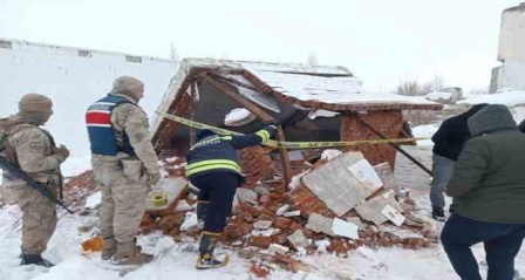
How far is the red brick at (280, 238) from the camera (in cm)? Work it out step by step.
Edges: (271, 239), (287, 239)
True span ≈ 17.4 cm
Apparent span = 287 - 271 = 16 px
Focal length ≈ 440 px
Depth = focal length * true span / apparent span = 440 * 17.4 / 16 = 478.5 cm
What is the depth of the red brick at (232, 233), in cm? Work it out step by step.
Edges: (222, 235), (242, 234)
True span ≈ 23.0 cm
Apparent span = sqrt((242 - 222)^2 + (235 - 234)^2) = 20 px
Depth = focal length * true span / apparent span = 440 * 23.0 / 20 = 506.0 cm
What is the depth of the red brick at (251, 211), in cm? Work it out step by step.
Edges: (241, 204), (260, 214)
True span ≈ 26.9 cm
Apparent span = sqrt((260 - 241)^2 + (214 - 204)^2) = 21 px
Depth = focal length * true span / apparent span = 440 * 26.9 / 21 = 563.6 cm
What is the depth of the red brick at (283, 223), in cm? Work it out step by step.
Edges: (273, 222), (291, 222)
True span ≈ 20.9 cm
Apparent span = 291 - 273 = 18 px
Depth = focal length * true span / apparent span = 440 * 20.9 / 18 = 510.9 cm
